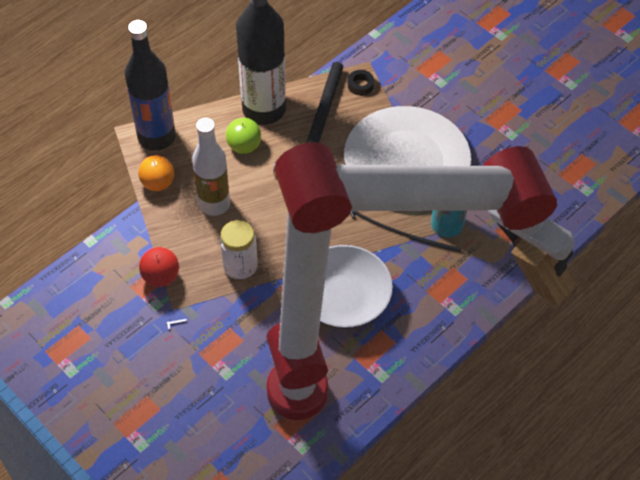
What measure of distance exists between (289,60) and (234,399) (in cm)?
170.3

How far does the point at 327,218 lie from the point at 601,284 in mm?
1730

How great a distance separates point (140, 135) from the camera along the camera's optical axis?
2.164m

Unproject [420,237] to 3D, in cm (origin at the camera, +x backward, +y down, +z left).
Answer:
(-207.6, -0.5, -18.5)

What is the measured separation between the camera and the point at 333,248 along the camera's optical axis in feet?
6.640

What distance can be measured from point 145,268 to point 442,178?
702 mm

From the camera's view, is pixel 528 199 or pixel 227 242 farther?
pixel 227 242

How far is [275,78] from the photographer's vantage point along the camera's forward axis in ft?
6.973

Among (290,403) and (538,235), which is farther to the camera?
(290,403)

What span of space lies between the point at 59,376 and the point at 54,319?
0.113 metres

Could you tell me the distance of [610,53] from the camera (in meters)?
2.343

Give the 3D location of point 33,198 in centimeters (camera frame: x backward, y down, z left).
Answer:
(-310.7, -11.5, 79.1)

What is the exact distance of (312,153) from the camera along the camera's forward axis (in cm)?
140.8

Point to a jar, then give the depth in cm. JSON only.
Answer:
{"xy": [238, 249], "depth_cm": 194.5}

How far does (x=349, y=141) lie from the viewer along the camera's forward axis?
2.186 m

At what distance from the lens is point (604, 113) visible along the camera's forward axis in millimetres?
2254

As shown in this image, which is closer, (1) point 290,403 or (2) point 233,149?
(1) point 290,403

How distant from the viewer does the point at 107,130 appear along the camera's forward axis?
3241 millimetres
